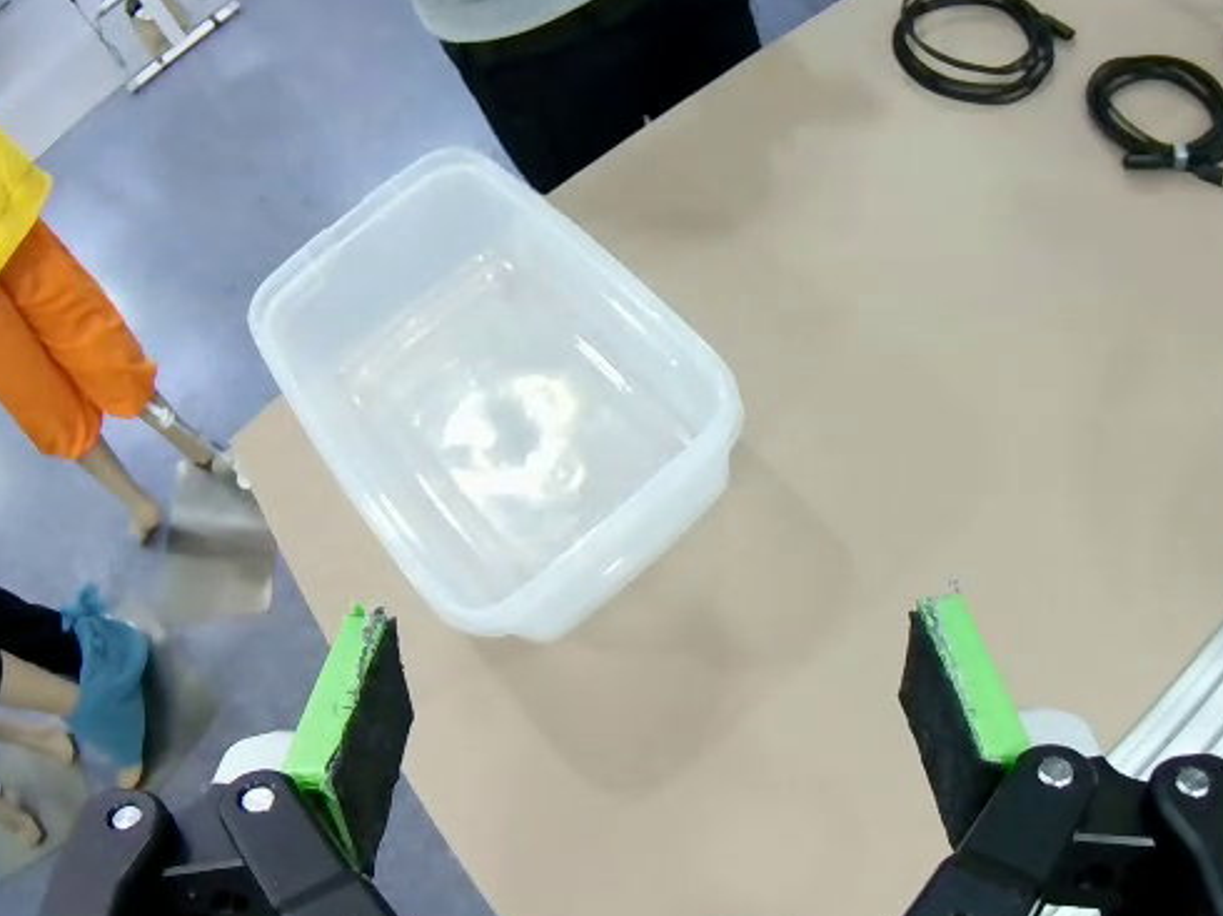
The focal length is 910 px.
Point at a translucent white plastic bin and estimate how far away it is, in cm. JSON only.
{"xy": [527, 425], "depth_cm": 63.7}
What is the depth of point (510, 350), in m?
0.671
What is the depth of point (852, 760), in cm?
48.7
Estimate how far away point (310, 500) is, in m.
0.652
